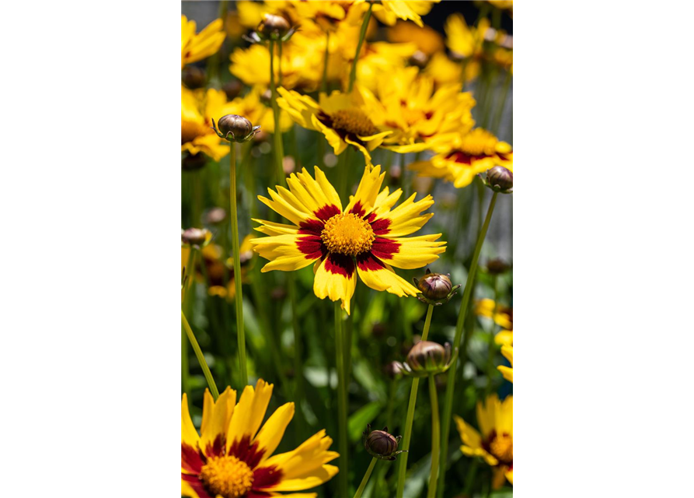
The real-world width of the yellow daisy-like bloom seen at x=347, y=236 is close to 4.9 centimetres.
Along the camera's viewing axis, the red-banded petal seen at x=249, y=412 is 25.4 centimetres out.
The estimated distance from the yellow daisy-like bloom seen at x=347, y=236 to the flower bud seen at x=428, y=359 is 4.7 centimetres.
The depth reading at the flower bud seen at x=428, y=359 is 23.5 centimetres.
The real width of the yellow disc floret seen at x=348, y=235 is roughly 1.4 centimetres.
